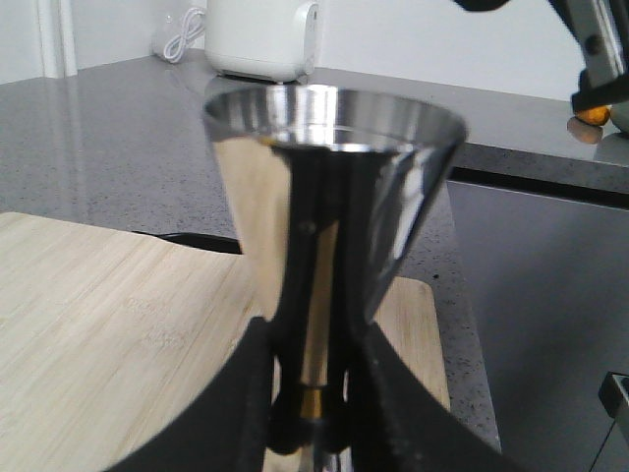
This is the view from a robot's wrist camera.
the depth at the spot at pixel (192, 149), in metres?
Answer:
Its depth is about 0.538 metres.
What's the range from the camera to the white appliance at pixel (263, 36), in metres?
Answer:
0.892 metres, roughly.
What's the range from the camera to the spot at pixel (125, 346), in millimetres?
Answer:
It's 217 millimetres away.
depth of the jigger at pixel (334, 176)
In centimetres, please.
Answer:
Depth: 6.8 centimetres.
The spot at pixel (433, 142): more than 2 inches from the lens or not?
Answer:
Yes
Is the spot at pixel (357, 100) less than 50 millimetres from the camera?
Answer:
No
